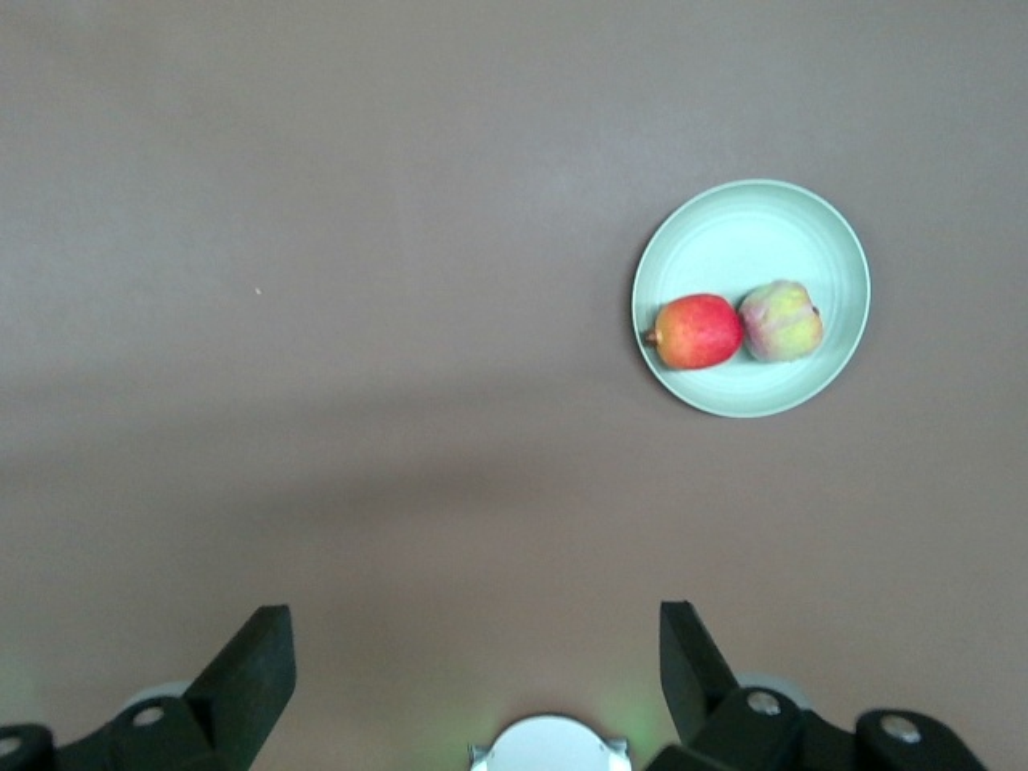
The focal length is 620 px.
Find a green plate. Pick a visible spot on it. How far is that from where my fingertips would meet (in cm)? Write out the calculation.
Where the fingertips would meet: at (477, 614), depth ≈ 16.4 cm
Green plate: at (747, 233), depth ≈ 59.5 cm
Forward = object depth − fingertip depth = 59.5 − 16.4 = 43.1 cm
Right of the fingertips ≈ 23.1 cm
Down from the fingertips ≈ -20.8 cm
Straight-line distance = √(forward² + right² + down²) = √(43.1² + 23.1² + (-20.8)²) = 53.1 cm
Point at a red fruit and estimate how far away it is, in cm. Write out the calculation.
Position in the image: (697, 330)
Edges: (657, 352), (734, 313)
Apparent size = √((734 − 657)² + (352 − 313)²) = 86 px
Physical size ≈ 7.6 cm
Depth = focal length × physical size / apparent size = 620 × 7.6 / 86 = 54.8 cm
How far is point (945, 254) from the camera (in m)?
0.590
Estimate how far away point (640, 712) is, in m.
0.707
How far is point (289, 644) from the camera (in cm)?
14.7
